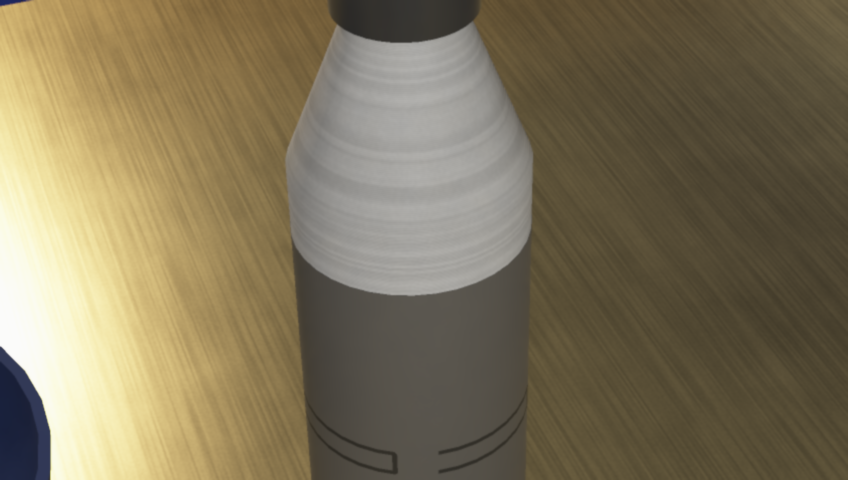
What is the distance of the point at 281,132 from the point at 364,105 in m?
0.238

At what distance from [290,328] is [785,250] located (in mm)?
149

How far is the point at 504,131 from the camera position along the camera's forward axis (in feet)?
1.126

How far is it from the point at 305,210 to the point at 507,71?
0.257m

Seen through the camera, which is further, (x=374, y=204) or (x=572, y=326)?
(x=572, y=326)

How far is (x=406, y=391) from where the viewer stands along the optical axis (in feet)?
1.190

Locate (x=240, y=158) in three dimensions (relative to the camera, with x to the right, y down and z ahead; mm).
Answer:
(-59, -26, 555)

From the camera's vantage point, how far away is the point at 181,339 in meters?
0.485

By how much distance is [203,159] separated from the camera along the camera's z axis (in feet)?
1.822

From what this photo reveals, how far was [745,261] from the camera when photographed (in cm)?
50.8

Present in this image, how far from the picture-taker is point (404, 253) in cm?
34.0

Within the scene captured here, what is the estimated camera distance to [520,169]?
348mm

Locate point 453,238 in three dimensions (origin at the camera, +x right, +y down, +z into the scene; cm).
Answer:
(0.6, 0.0, 34.0)

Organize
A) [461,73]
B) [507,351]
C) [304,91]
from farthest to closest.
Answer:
[304,91], [507,351], [461,73]

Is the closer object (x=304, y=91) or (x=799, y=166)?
(x=799, y=166)

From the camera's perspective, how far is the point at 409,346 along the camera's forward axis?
1.165 ft

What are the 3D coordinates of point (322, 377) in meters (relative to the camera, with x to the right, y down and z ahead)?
(-0.022, 0.030, 0.373)

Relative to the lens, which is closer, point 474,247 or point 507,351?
point 474,247

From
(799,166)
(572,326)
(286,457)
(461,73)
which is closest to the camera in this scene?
(461,73)

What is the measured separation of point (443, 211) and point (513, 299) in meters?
0.035

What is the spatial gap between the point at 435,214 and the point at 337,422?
0.064 metres

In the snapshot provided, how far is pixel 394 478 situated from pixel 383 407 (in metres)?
0.021

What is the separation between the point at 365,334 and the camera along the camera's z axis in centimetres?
35.5
